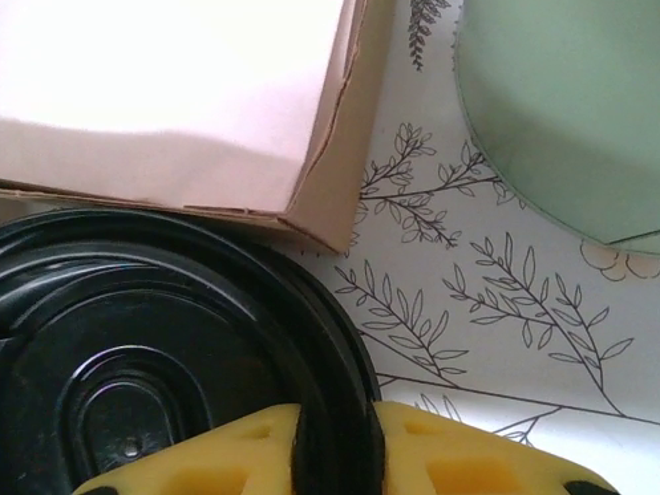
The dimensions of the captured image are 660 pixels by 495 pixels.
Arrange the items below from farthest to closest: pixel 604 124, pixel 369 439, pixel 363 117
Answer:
pixel 363 117
pixel 369 439
pixel 604 124

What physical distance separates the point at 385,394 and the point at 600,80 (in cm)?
9.3

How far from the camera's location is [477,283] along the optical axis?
13.3 centimetres

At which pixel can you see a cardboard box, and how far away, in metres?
(129,31), 0.110 metres

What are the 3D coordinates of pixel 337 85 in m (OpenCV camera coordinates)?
(0.002, -0.031, 0.098)

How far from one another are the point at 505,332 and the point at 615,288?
1.13 inches

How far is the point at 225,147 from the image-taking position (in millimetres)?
101

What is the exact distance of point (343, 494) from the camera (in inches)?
3.72

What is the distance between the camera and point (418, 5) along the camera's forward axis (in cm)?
14.2

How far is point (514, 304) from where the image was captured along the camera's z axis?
0.130m

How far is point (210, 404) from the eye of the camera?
10.5cm

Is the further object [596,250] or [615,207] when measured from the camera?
[596,250]

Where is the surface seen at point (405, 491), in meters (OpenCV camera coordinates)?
(0.009, 0.029, 0.062)

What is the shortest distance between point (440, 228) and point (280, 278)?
0.054 meters

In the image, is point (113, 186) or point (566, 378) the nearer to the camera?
point (113, 186)

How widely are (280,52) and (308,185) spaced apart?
0.032m

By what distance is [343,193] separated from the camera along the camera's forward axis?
11.7cm

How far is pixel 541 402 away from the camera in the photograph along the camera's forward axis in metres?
0.127
